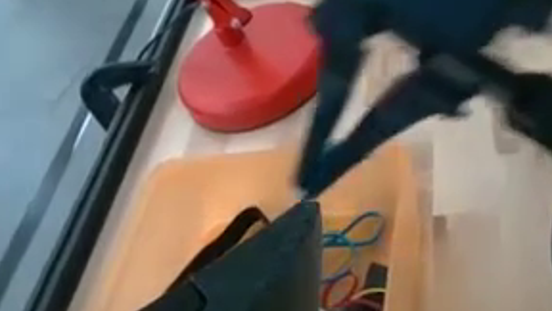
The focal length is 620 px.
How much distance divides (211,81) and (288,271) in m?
0.486

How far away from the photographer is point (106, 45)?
2551 mm

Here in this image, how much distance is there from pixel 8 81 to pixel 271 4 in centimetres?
229.7

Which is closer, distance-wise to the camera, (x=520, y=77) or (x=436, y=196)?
(x=520, y=77)

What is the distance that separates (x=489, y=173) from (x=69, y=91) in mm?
2222

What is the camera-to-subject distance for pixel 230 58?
0.568m

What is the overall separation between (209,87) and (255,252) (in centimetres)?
47.6

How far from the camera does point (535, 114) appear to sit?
22.2cm

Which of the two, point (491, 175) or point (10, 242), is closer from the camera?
point (491, 175)

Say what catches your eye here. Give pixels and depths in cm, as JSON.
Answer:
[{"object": "bin", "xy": [171, 223], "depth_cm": 47.0}]

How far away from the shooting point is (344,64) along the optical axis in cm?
24.3

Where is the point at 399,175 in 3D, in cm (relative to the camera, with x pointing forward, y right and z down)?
(40.2, 8.2, 1.3)

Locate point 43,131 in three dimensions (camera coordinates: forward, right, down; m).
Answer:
(2.322, -0.793, -0.088)

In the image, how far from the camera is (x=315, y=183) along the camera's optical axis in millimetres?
266

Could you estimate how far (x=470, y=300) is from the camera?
1.168 feet

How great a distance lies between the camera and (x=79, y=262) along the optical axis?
1.658ft

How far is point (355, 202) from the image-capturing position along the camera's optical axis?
430 mm

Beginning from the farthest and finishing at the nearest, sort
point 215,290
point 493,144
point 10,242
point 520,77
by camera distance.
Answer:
point 10,242
point 493,144
point 520,77
point 215,290
